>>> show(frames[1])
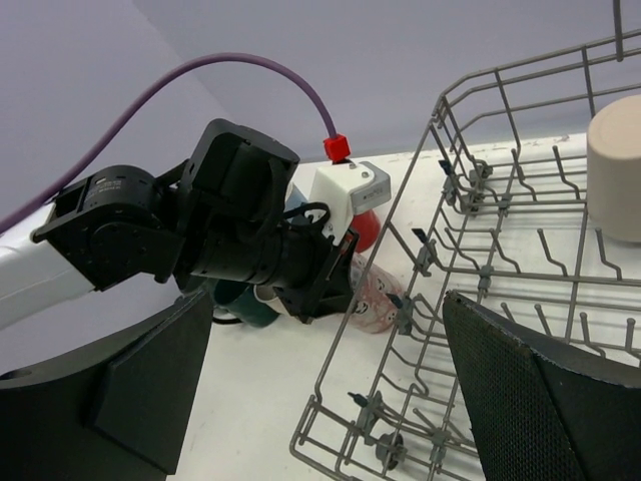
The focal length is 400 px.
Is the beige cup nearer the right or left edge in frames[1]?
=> Right.
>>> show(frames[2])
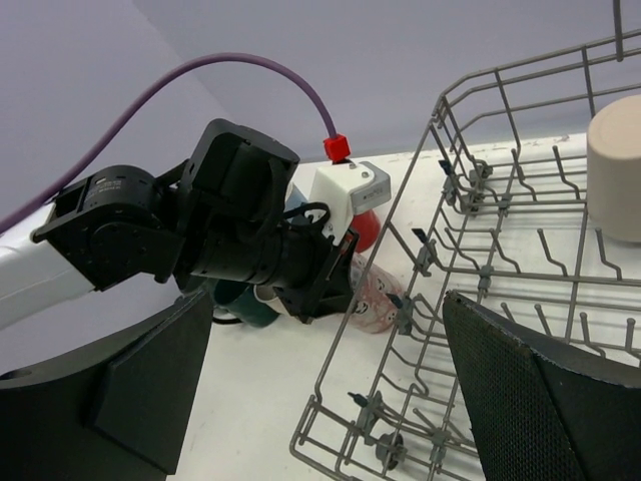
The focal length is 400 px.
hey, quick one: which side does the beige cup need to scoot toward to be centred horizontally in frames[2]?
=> Left.
